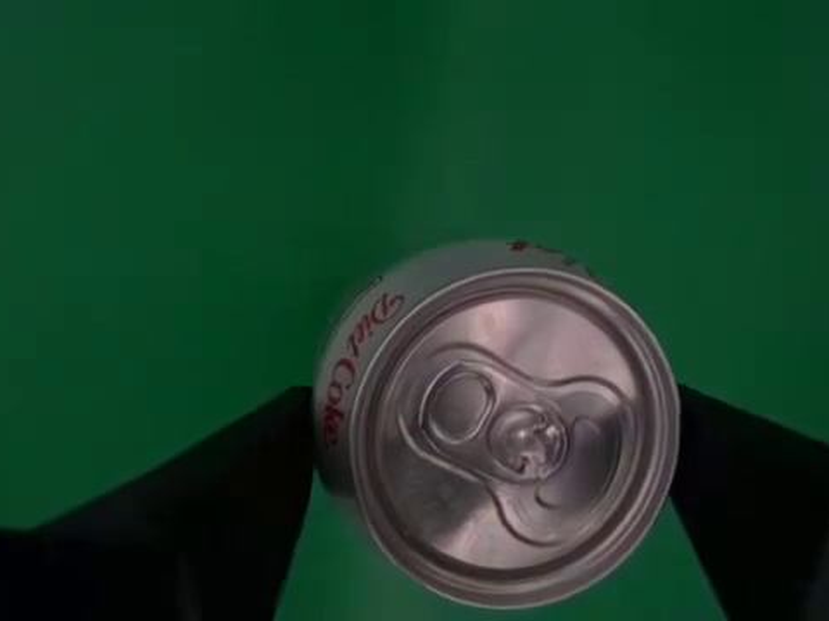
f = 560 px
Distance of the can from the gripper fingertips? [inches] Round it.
1 inch
